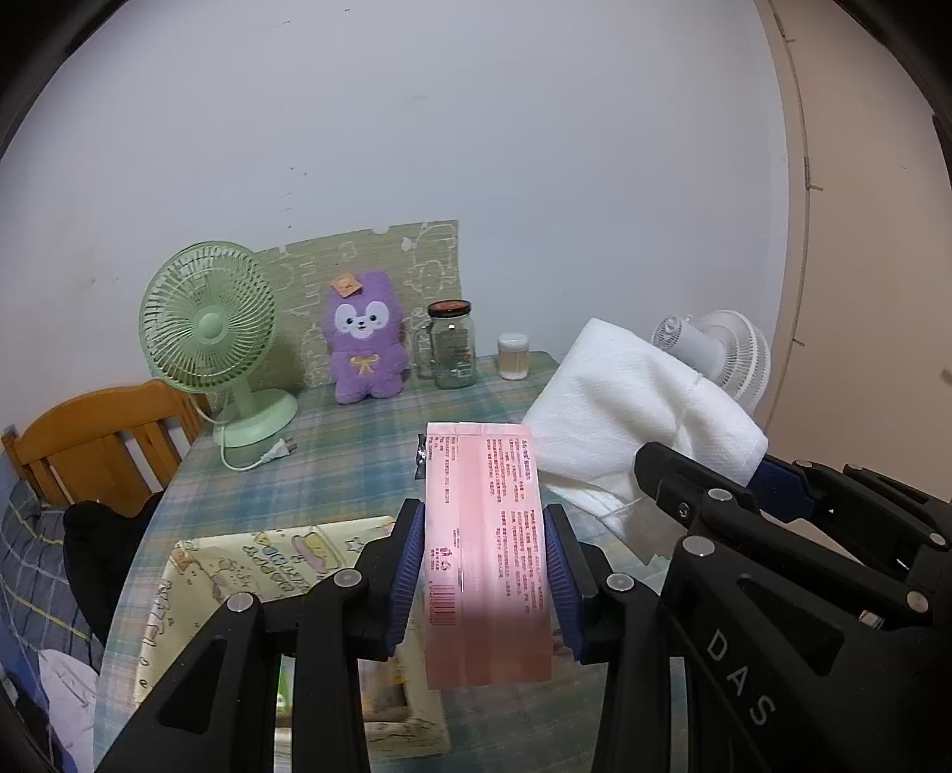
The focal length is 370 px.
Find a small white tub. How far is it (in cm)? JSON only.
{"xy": [513, 356], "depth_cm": 61.9}
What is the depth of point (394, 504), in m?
0.390
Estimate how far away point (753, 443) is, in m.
0.092
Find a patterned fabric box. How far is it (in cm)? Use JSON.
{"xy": [255, 571], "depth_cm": 22.9}
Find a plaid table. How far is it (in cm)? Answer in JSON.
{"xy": [356, 440], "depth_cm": 50.0}
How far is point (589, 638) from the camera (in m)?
0.061
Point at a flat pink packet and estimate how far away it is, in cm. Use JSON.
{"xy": [485, 535], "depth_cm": 10.9}
